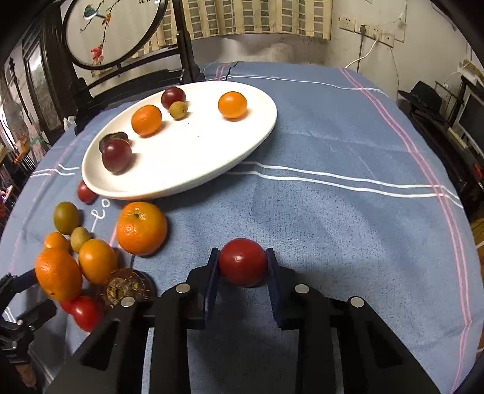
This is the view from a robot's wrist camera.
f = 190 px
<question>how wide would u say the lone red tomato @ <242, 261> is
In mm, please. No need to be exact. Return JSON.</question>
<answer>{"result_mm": 29}</answer>
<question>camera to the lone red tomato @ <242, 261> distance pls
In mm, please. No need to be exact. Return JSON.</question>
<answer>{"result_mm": 102}</answer>
